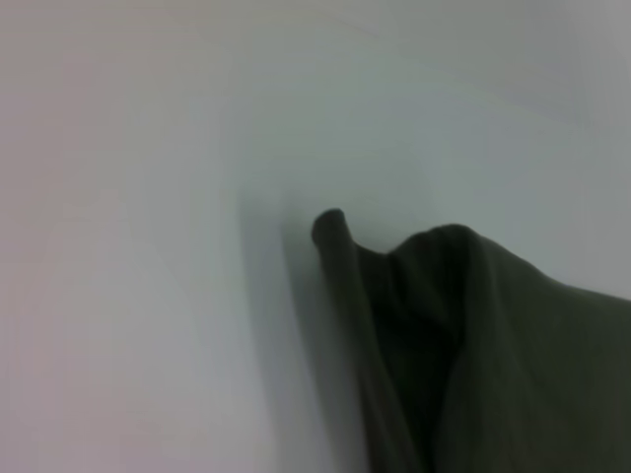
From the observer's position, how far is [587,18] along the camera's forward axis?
53.5 centimetres

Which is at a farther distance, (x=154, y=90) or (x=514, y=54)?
(x=514, y=54)

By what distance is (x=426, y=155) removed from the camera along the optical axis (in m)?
0.33

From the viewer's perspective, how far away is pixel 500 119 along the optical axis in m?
0.38

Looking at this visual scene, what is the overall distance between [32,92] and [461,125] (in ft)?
0.77

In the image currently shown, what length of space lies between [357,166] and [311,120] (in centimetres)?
3.2

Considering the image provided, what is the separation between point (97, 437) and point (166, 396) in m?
0.02

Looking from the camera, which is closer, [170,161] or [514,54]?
[170,161]

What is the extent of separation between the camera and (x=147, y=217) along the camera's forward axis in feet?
0.74

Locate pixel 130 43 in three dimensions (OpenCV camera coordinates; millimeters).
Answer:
(-77, -85, 261)

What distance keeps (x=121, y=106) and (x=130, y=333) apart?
0.10 metres

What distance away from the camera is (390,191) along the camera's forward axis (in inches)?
11.67

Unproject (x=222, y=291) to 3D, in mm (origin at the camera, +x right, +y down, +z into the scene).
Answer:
(-33, 19, 227)

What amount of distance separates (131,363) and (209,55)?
152 mm

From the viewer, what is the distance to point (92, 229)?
214 mm

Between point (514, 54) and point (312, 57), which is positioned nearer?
point (312, 57)

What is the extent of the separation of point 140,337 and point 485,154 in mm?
235

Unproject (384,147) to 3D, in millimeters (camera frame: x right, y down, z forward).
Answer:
(39, -48, 310)

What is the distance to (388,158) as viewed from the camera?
308mm

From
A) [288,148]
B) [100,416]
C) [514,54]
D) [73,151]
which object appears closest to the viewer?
[100,416]

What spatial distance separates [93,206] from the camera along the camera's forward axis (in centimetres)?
21.7

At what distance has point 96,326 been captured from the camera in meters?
0.20

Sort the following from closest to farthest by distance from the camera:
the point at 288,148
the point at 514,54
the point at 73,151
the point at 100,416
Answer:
1. the point at 100,416
2. the point at 73,151
3. the point at 288,148
4. the point at 514,54
